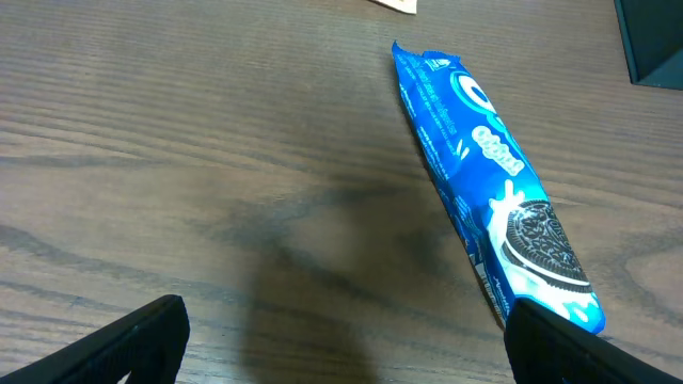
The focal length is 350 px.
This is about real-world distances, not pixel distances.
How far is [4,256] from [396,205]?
218 mm

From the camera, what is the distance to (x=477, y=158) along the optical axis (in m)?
0.176

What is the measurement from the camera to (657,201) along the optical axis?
212 mm

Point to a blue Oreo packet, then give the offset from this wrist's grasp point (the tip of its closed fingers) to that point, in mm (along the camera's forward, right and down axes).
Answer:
(496, 182), offset (74, 76, -39)

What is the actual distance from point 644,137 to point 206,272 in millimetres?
289

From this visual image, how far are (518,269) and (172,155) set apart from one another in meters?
0.201

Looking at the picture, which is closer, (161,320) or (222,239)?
(161,320)

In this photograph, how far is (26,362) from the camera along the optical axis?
170 millimetres

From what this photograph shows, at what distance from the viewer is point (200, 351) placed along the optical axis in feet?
0.571

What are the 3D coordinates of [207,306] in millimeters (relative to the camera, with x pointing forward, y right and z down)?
(182, -72, 60)

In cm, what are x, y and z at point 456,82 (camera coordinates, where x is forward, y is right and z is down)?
(19.0, 6.2, -6.1)

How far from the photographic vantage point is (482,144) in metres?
0.177

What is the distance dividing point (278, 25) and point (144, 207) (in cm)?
15.6

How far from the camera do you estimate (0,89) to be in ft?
0.735

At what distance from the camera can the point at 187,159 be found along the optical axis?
0.692ft

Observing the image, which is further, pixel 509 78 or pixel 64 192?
pixel 509 78

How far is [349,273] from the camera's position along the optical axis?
7.48 inches

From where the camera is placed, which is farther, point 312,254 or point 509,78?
point 509,78
